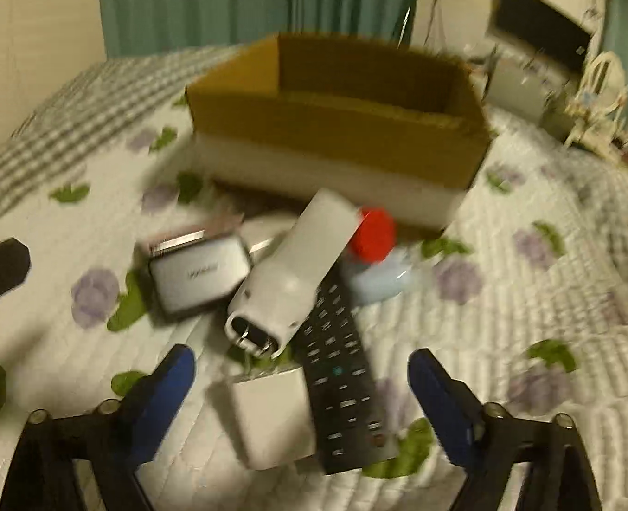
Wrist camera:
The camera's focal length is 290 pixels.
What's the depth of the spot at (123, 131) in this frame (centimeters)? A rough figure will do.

The range from the camera to the spot at (123, 131) is 27 cm.

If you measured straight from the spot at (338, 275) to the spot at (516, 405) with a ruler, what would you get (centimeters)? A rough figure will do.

As the crow flies, the spot at (338, 275) to the spot at (516, 405) is 15 cm.

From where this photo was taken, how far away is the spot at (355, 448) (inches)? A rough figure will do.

In camera coordinates, the spot at (355, 448) has a depth of 5 in.

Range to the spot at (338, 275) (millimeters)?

The spot at (338, 275) sits 203 mm from the camera.

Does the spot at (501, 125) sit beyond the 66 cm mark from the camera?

No

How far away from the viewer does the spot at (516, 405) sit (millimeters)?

The range from the camera to the spot at (516, 405) is 124 mm.

